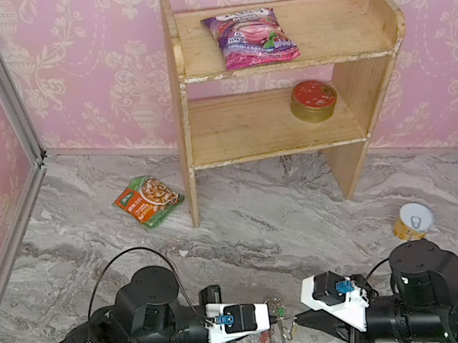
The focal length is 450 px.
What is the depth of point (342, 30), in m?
0.84
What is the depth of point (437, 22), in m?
0.98
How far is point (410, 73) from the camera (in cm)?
108.4
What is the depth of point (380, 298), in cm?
56.9
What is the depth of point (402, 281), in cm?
50.3
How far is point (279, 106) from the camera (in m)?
1.04
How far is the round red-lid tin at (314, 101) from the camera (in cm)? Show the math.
Endpoints: (289, 101), (338, 101)
Physical span ≈ 10.6 cm
Span in pixels = 338 − 289 = 49 px
Depth = focal length × physical span / span in pixels = 450 × 10.6 / 49 = 97.3 cm
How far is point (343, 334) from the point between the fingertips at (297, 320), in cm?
7.3
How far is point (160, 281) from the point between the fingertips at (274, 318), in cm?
19.8
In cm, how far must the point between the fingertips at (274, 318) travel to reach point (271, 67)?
41.5
